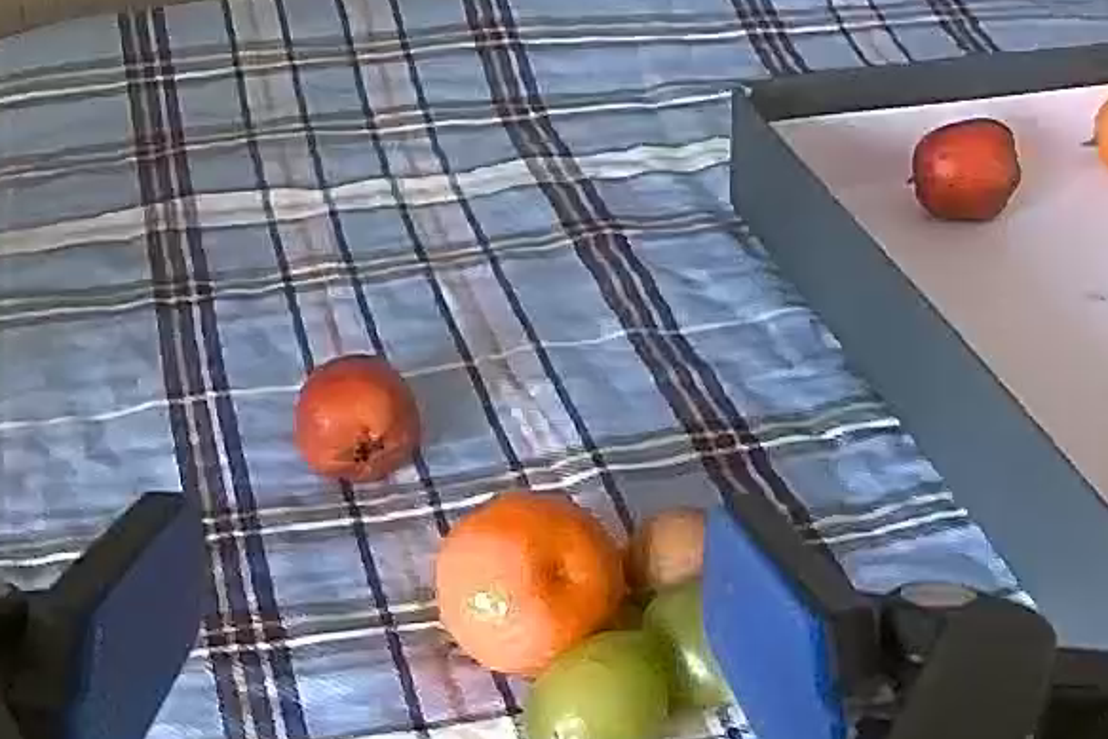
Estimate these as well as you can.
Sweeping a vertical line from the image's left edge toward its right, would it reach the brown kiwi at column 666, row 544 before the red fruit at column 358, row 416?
No
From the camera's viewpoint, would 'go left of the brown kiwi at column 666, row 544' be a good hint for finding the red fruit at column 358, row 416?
Yes
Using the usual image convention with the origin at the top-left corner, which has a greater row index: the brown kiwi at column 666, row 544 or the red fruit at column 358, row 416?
The brown kiwi
